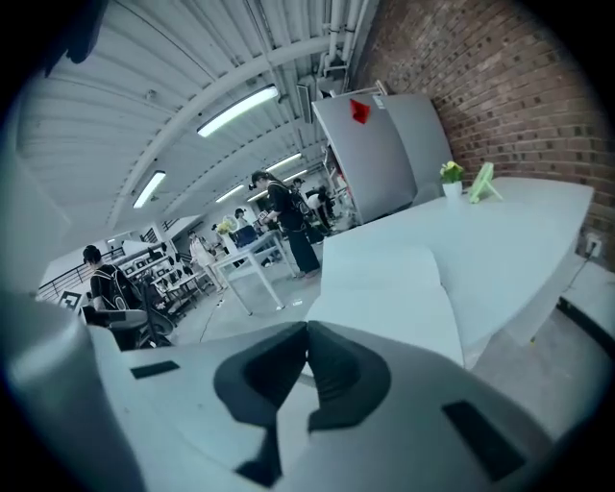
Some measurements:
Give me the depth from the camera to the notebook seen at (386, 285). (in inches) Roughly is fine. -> roughly 9 inches
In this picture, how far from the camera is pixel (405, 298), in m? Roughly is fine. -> roughly 0.18 meters
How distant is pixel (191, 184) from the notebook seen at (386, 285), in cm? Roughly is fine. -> roughly 484 centimeters
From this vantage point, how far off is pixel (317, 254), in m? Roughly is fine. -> roughly 2.80 meters
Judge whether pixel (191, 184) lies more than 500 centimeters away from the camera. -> no
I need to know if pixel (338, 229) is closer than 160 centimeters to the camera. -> no
